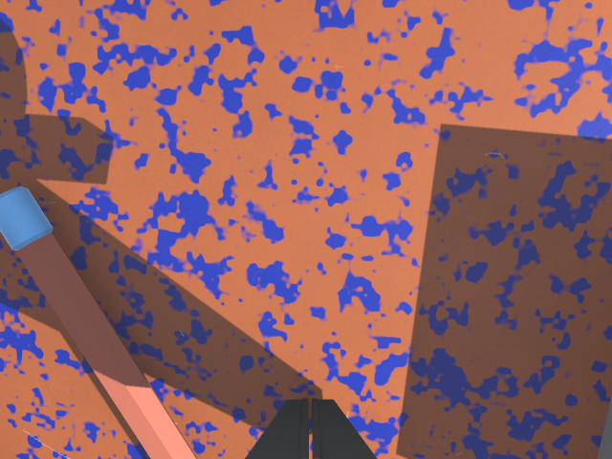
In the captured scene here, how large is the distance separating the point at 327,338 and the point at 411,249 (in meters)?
0.030

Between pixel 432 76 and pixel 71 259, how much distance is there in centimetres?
9.8

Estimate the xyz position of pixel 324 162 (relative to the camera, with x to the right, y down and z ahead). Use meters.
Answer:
(0.004, -0.015, 0.133)

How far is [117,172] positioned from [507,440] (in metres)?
0.115

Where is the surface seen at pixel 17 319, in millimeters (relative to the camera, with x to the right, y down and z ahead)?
(-76, 24, 153)

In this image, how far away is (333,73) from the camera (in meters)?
0.128

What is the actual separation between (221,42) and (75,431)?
0.111 m

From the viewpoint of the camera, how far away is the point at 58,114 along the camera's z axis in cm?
13.9

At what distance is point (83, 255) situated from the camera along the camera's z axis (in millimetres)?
146

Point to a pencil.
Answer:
(89,325)

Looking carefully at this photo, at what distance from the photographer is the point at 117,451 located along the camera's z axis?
0.158 m

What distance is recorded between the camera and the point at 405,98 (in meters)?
0.127

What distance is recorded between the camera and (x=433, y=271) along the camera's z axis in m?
0.135

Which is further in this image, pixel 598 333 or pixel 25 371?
pixel 25 371

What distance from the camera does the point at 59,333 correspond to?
152mm

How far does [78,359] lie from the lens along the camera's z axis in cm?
15.3
